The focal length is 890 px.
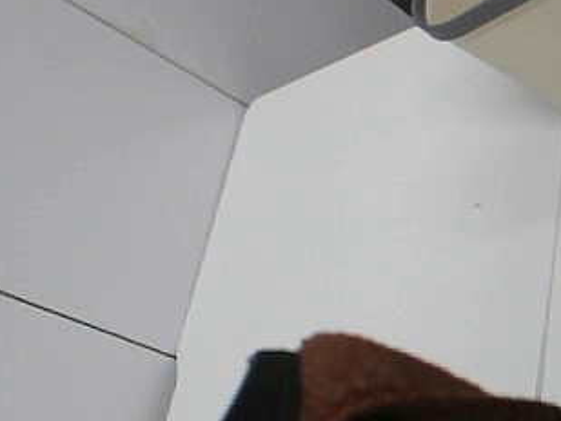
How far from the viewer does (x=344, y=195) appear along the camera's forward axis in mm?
1053

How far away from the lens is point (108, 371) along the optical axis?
1115 millimetres

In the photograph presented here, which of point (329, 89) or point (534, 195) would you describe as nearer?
point (534, 195)

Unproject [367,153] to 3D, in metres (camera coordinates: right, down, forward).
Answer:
(0.103, -0.067, 1.049)

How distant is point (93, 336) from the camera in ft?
3.640

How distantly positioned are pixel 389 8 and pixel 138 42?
1.873 feet

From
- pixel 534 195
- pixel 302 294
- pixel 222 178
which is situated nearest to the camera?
pixel 534 195

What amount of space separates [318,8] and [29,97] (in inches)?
22.38

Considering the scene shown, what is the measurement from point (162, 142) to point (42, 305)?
0.282m

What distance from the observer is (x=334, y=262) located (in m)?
1.014

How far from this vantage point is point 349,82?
114.2cm

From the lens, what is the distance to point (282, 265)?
1097 millimetres

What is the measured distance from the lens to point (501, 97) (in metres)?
0.901

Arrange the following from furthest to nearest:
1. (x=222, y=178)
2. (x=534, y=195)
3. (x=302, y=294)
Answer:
(x=222, y=178)
(x=302, y=294)
(x=534, y=195)

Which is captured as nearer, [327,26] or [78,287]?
[78,287]

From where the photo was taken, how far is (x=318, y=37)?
4.821 ft

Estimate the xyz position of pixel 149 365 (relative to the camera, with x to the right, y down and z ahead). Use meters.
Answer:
(-0.166, 0.197, 1.155)

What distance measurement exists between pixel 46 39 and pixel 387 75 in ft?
1.406

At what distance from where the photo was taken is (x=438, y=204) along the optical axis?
2.998 feet

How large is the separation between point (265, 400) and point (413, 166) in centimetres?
88.4

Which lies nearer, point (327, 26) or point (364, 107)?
point (364, 107)

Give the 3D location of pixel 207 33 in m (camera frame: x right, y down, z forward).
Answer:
(-0.106, -0.260, 1.307)

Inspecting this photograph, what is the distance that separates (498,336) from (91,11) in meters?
0.698
